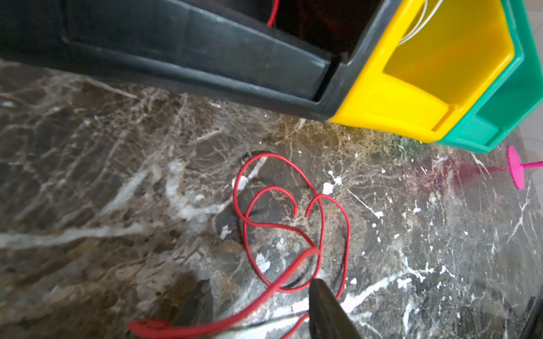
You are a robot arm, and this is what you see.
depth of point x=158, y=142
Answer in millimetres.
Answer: 97 mm
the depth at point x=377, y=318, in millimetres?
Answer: 163 mm
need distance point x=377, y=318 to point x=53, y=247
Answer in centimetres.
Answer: 18.1 cm
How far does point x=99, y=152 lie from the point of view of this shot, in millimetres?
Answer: 85 mm
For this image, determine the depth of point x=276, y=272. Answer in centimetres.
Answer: 12.3 cm
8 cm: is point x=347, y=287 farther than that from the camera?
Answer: yes
